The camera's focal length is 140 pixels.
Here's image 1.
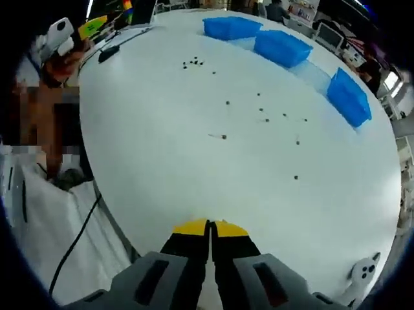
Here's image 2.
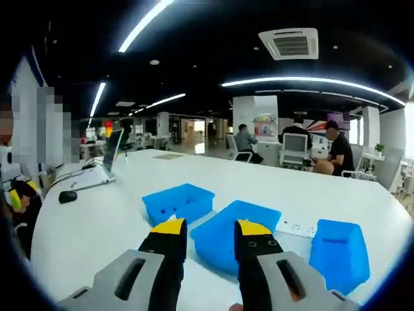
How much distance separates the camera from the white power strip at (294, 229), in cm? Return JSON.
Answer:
{"value_cm": 25.6}
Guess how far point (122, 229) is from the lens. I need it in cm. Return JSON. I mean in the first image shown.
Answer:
{"value_cm": 12.0}
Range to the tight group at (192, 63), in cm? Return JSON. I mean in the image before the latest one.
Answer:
{"value_cm": 22.5}
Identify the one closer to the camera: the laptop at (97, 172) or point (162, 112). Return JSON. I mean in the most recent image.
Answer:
{"value": "laptop at (97, 172)"}
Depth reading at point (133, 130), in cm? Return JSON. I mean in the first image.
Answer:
{"value_cm": 16.8}
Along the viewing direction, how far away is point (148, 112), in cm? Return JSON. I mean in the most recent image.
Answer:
{"value_cm": 481.7}
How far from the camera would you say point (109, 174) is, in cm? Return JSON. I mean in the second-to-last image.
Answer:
{"value_cm": 14.5}
